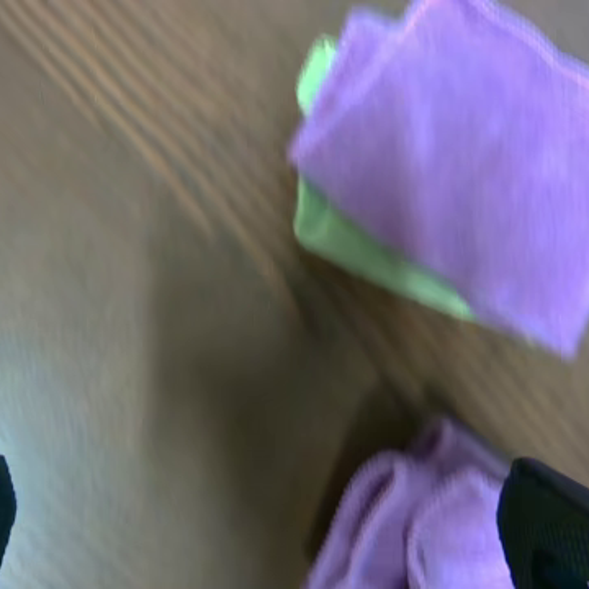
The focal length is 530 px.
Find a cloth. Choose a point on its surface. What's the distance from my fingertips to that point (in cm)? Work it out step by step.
Where the fingertips would meet: at (246, 483), depth ~ 9.5 cm
Cloth: at (488, 154), depth ~ 24.8 cm
Ahead = object depth - fingertip depth = 24.8 - 9.5 = 15.3 cm
Right of the fingertips ~ 11.2 cm
Down from the fingertips ~ -10.0 cm
Total distance = sqrt(ahead**2 + right**2 + down**2) = sqrt(15.3**2 + 11.2**2 + (-10.0)**2) = 21.4 cm
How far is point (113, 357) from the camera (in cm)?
24.1
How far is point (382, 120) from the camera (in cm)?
24.4
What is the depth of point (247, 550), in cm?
24.5
